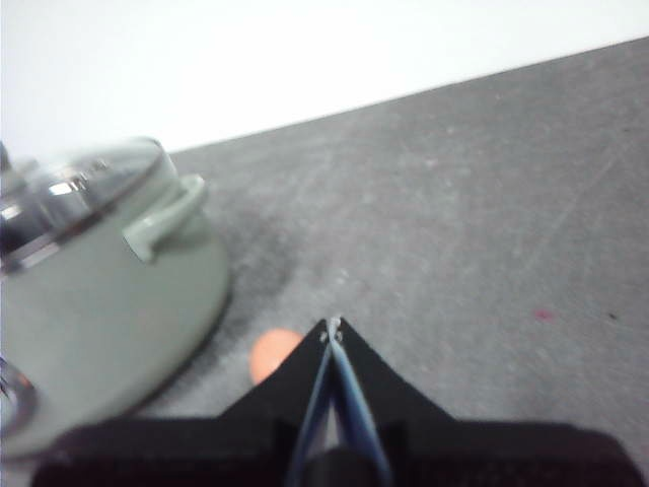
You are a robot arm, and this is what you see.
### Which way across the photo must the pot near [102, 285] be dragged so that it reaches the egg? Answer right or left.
right

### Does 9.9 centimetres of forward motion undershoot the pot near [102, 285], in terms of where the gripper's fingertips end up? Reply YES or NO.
YES

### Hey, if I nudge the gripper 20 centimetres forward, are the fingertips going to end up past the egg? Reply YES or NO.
YES

